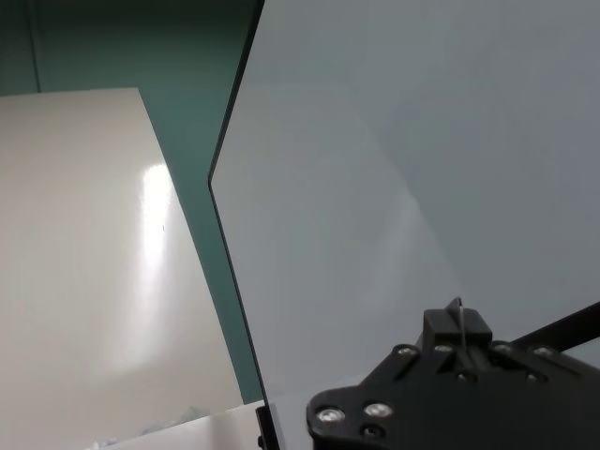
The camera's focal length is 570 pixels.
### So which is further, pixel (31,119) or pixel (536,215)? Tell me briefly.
Pixel (31,119), it's more distant.

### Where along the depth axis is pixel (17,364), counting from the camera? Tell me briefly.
About 115.8 cm.

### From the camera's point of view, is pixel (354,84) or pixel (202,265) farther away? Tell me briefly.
Farther: pixel (202,265)

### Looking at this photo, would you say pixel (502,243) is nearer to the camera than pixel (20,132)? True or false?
true

